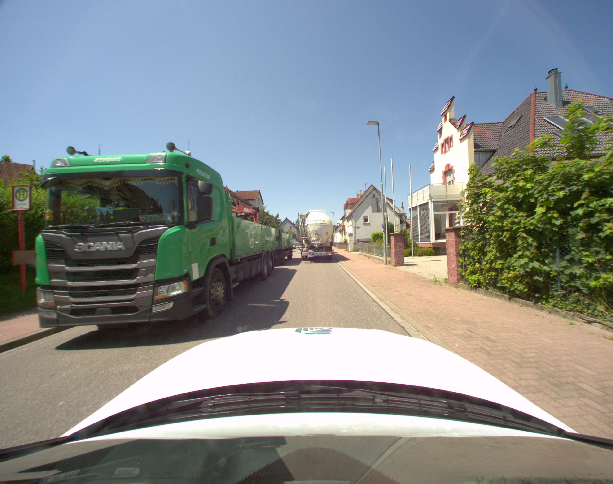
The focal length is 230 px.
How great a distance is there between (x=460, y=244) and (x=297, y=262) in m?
11.9

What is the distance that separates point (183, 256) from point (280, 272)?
7.56 m

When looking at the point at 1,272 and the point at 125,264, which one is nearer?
the point at 125,264

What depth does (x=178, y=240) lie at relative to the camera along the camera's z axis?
12.4 ft

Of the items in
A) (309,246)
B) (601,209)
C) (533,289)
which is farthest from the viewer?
(309,246)

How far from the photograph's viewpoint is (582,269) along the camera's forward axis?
373cm

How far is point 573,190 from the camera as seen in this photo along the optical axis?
3781mm

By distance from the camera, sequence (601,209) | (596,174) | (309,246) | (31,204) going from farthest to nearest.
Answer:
(309,246) > (31,204) > (596,174) > (601,209)

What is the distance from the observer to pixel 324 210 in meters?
17.0

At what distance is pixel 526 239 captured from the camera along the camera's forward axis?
4587mm

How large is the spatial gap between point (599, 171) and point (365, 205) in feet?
138

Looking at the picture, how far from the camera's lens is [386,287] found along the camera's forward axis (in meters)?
7.07

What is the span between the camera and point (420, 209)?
1998cm

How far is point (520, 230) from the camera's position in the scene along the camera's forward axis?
4657 millimetres

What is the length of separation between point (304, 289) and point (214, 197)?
3.98m

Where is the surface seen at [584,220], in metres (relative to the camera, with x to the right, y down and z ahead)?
(4.28, -0.31, 3.59)

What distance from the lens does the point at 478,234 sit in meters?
6.04

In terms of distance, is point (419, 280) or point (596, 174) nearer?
point (596, 174)

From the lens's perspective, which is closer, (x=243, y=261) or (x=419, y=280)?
(x=243, y=261)

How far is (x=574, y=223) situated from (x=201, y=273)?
6.42 metres

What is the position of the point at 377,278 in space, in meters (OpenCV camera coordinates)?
(2.54, 1.43, 8.77)

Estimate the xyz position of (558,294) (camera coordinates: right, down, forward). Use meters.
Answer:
(4.55, 0.98, 4.22)

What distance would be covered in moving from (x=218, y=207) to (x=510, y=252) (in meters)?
6.15
